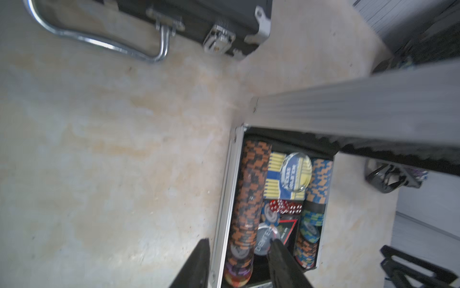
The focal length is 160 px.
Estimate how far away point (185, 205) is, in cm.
20.5
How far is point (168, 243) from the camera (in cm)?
19.8
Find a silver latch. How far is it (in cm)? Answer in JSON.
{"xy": [219, 39], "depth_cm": 17.2}
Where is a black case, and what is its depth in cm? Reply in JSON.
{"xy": [213, 21], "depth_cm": 15.9}
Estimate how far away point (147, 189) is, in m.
0.183
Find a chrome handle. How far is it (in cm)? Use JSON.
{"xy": [96, 40], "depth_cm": 14.9}
